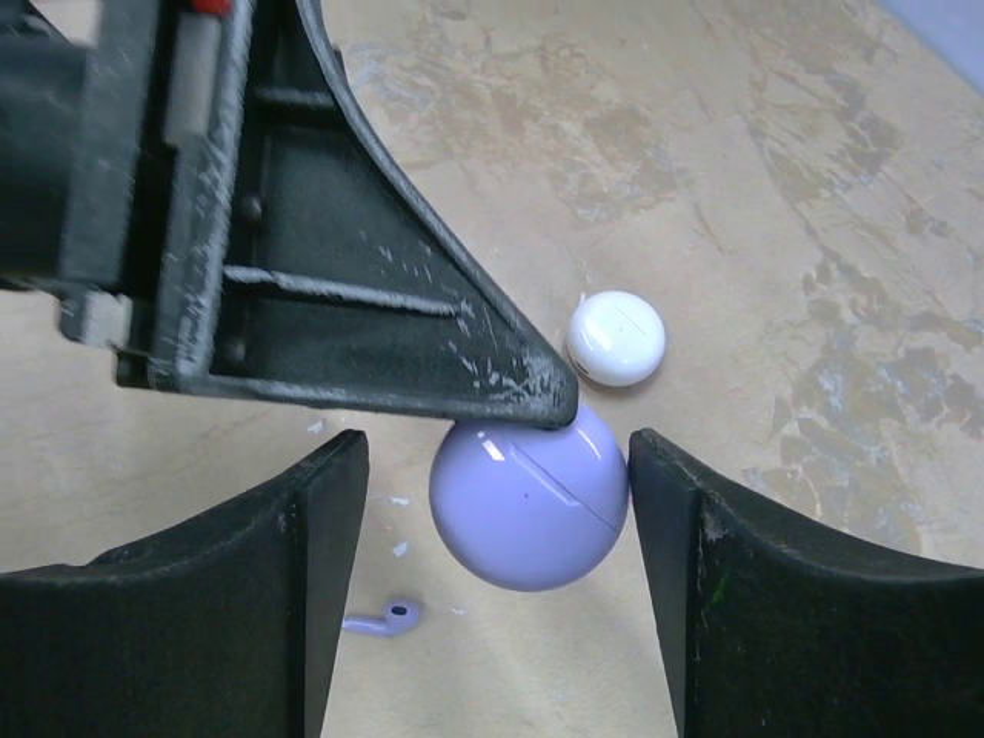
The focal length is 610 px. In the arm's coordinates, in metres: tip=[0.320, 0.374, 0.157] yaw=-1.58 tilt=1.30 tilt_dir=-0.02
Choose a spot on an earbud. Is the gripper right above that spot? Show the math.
Earbud: pixel (402, 615)
Spot straight below the gripper: (497, 441)
Gap right in the picture ≈ -0.033 m
Gap up in the picture ≈ -0.037 m
Picture right, in the arm's axes = (cos(yaw), sin(yaw)) = (cos(-1.58), sin(-1.58)) = (-0.009, -1.000)
Picture up, in the arm's axes = (-sin(yaw), cos(yaw)) = (1.000, -0.009)
Move = gap right × picture right + gap up × picture up = -0.033 × (-0.009, -1.000) + (-0.037) × (1.000, -0.009) = (-0.037, 0.033) m
Target = tip + move = (0.320, 0.374) + (-0.037, 0.033) = (0.283, 0.407) m
Distance to move = √((-0.037)² + 0.033²) = 0.050 m
Lined up (within 0.02 m)? 0.050 ≥ 0.02, so no
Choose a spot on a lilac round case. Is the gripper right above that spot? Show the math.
Lilac round case: pixel (528, 500)
Spot straight below the gripper: (497, 441)
Gap right in the picture ≈ 0.007 m
Gap up in the picture ≈ -0.016 m
Picture right, in the arm's axes = (cos(yaw), sin(yaw)) = (cos(-1.58), sin(-1.58)) = (-0.009, -1.000)
Picture up, in the arm's axes = (-sin(yaw), cos(yaw)) = (1.000, -0.009)
Move = gap right × picture right + gap up × picture up = 0.007 × (-0.009, -1.000) + (-0.016) × (1.000, -0.009) = (-0.016, -0.007) m
Target = tip + move = (0.320, 0.374) + (-0.016, -0.007) = (0.304, 0.367) m
Distance to move = √((-0.016)² + (-0.007)²) = 0.017 m
Lined up (within 0.02 m)? 0.017 < 0.02, so yes
